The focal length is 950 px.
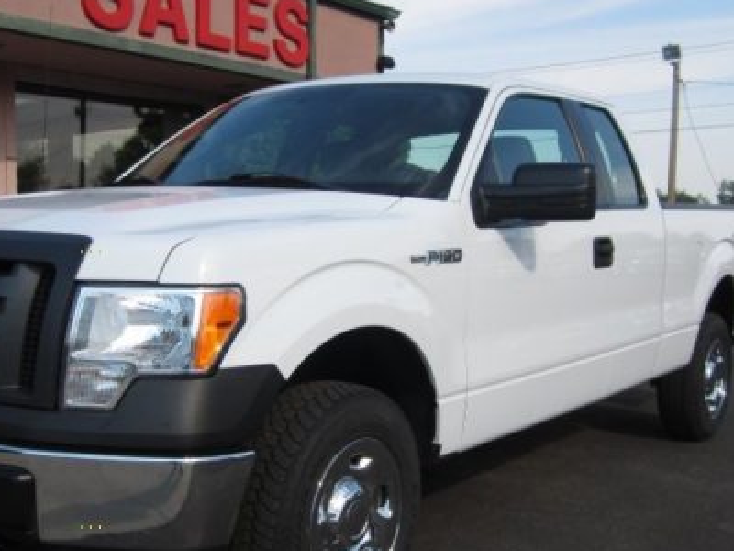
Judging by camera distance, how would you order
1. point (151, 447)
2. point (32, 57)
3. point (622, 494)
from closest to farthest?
point (151, 447) < point (622, 494) < point (32, 57)

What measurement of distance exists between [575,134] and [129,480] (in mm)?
3025

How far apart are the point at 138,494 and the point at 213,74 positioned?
8485 mm

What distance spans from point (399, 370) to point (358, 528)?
24.6 inches

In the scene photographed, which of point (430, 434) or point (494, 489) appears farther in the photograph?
point (494, 489)

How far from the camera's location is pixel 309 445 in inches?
107

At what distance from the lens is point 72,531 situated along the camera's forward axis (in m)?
2.43

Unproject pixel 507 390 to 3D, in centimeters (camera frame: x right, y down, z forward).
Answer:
(55, 46, 378)

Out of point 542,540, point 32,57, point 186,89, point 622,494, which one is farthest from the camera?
point 186,89

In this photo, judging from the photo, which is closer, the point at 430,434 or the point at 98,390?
the point at 98,390

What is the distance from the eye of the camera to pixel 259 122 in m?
4.22

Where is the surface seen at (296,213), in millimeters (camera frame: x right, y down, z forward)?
(-230, -198, 3066)

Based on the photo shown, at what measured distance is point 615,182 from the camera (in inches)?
195

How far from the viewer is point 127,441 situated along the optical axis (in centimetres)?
239

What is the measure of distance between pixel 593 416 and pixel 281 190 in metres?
3.97

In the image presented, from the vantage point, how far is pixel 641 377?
5.02 meters

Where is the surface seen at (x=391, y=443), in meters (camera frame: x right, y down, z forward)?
(0.08, 0.55, 3.09)

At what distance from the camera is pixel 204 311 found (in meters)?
2.47

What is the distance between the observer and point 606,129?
5.11 m

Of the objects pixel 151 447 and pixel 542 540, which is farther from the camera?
pixel 542 540

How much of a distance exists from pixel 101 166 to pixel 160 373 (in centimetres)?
884

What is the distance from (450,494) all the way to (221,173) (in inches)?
76.9

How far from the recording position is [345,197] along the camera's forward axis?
3.39 meters
